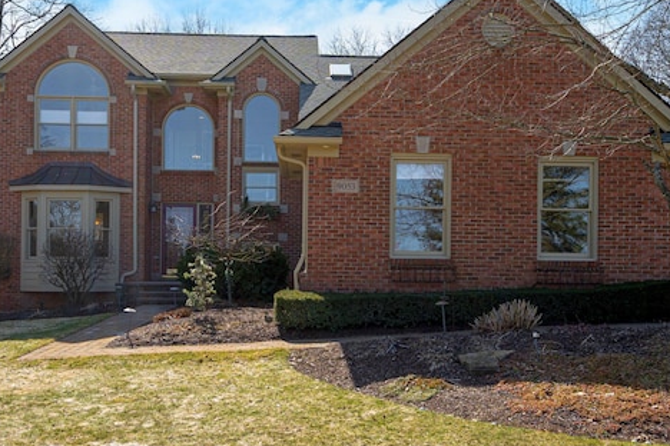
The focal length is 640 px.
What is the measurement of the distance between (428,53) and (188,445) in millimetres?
7888

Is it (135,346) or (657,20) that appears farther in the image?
(135,346)

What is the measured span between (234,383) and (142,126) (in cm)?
1200

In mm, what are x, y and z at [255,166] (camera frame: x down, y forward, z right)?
(-1651, 18500, -2312)

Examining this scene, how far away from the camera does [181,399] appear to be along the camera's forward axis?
6.58m

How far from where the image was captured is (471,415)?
5.78 metres

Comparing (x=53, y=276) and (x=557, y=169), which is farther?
(x=53, y=276)

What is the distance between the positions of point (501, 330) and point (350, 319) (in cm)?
241

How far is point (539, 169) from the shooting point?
11280 mm

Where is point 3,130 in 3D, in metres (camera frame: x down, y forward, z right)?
(-2.51, 17.20, -9.00)

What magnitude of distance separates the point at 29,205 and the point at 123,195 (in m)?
2.47

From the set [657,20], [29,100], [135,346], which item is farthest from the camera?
[29,100]

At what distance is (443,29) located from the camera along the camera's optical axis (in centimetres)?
1090

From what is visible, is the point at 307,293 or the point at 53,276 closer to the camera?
the point at 307,293

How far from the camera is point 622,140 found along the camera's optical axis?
7426 millimetres

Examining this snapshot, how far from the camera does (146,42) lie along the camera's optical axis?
804 inches

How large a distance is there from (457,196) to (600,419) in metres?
6.09

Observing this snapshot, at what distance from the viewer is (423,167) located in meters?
11.3

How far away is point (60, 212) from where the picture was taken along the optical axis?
16.7 metres

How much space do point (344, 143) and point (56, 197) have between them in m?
9.40

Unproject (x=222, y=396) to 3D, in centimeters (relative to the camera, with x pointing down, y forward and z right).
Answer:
(180, 665, -117)

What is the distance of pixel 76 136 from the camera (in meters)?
17.4

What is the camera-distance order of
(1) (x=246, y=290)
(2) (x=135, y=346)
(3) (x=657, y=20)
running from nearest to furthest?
1. (3) (x=657, y=20)
2. (2) (x=135, y=346)
3. (1) (x=246, y=290)
